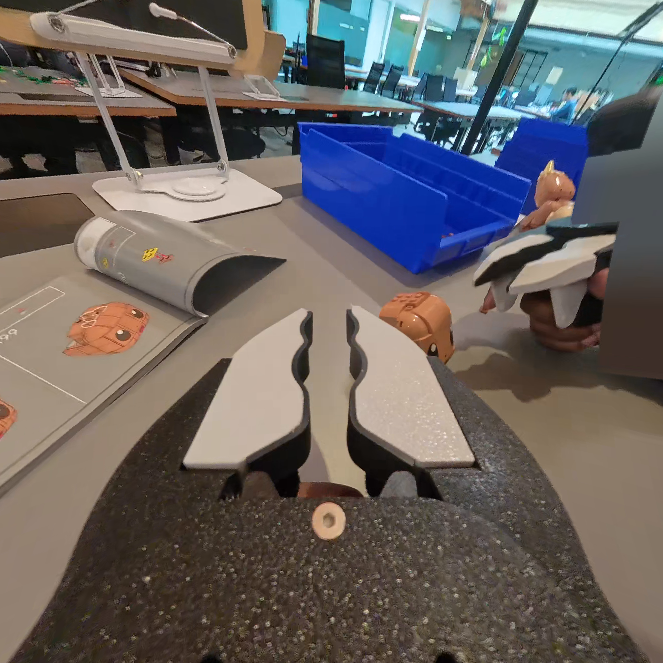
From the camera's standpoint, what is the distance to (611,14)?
4.019 metres

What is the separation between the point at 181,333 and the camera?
221 millimetres

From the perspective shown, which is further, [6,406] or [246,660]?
[6,406]

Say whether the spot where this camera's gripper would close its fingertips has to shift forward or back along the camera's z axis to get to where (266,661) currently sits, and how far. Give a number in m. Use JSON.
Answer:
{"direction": "back", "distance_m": 0.108}

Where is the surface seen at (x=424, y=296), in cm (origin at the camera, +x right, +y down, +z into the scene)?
(7.2, -2.7, 21.4)

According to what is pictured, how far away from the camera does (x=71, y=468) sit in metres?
0.155

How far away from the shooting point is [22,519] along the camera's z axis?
137 millimetres

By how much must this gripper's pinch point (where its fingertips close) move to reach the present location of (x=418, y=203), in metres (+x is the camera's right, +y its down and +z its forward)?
(0.097, -0.133, 0.165)

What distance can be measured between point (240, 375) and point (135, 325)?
184 mm

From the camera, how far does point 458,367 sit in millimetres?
259

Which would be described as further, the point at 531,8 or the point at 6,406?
the point at 531,8

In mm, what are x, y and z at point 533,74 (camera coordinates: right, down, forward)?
(3386, -4305, 4658)

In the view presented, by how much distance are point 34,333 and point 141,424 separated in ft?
0.375

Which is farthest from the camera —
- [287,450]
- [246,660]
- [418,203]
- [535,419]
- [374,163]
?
[374,163]

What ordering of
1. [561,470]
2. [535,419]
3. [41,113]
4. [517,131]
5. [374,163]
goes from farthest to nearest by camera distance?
[41,113] > [517,131] > [374,163] > [535,419] > [561,470]

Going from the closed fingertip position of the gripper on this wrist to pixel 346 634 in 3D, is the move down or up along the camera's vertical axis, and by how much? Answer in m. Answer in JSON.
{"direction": "down", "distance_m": 0.051}

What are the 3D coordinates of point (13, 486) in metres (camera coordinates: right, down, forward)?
(-0.165, 0.081, 0.145)

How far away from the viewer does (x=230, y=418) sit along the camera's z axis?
0.073 m

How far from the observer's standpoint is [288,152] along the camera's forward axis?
130.37 inches

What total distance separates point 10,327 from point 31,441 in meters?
0.103

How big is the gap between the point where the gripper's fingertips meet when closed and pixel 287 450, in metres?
0.085

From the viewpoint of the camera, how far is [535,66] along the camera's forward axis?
4.601m

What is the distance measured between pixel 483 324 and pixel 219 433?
314 millimetres

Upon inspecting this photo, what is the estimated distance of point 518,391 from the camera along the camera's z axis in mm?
250

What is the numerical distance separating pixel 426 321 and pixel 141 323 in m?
0.220

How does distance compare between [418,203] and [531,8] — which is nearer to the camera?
[418,203]

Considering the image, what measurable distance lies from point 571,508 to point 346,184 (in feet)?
1.330
